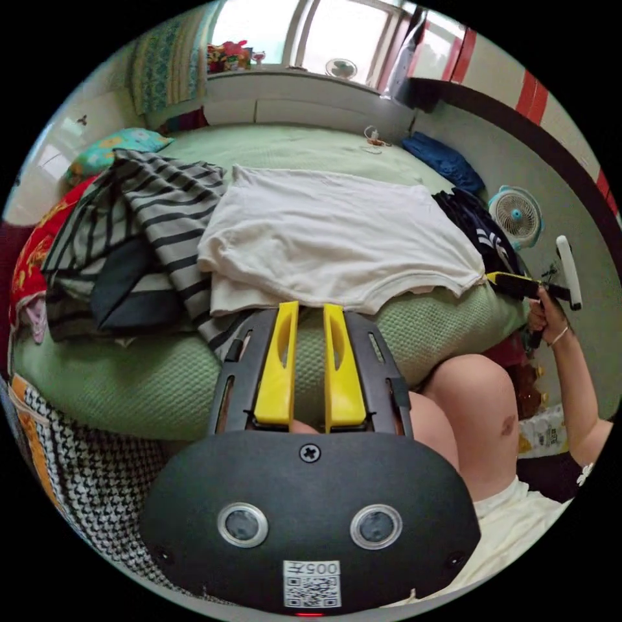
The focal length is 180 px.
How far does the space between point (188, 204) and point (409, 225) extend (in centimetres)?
39.5

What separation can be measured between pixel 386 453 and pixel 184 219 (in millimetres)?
289

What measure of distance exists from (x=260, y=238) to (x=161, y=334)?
0.168 m

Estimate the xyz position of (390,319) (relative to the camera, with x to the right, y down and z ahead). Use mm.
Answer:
(100, 5, 225)

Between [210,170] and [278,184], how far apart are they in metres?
0.139

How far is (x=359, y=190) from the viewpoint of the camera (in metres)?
0.347

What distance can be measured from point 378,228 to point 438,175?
3.473 feet

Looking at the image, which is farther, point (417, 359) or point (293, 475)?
point (417, 359)

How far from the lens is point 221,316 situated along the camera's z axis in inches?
7.38

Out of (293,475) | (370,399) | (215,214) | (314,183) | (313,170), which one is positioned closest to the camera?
(293,475)

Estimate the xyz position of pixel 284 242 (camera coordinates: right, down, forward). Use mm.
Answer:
(-36, -91, 215)

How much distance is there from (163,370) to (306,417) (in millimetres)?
177

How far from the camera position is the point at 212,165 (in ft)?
0.868

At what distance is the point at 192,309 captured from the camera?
0.567 feet

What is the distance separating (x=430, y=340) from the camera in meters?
0.233

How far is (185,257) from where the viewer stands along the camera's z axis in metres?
0.175

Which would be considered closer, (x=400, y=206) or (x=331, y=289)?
(x=331, y=289)

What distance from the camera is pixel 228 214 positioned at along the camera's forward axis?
8.44 inches

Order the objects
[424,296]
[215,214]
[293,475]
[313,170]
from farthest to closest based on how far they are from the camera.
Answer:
[313,170] > [424,296] > [215,214] > [293,475]

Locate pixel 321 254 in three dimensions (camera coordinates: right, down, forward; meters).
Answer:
(0.011, -0.080, 0.229)

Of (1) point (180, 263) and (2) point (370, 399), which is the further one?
(1) point (180, 263)

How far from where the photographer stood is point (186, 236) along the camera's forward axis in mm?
181

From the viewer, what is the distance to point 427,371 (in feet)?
0.798
